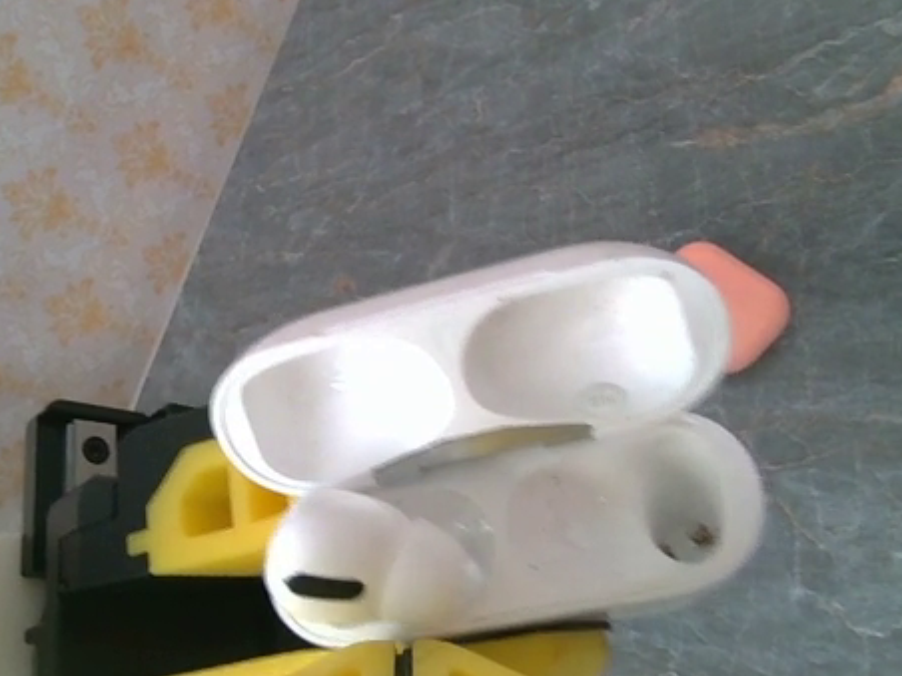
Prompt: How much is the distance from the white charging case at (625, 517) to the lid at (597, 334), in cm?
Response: 2.6 centimeters

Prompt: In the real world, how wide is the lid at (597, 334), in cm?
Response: 1.8 centimeters

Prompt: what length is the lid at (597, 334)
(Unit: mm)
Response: 60 millimeters

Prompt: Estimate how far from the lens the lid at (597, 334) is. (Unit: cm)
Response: 9.2 centimeters

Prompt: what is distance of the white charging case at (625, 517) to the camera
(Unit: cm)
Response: 10.1 centimeters

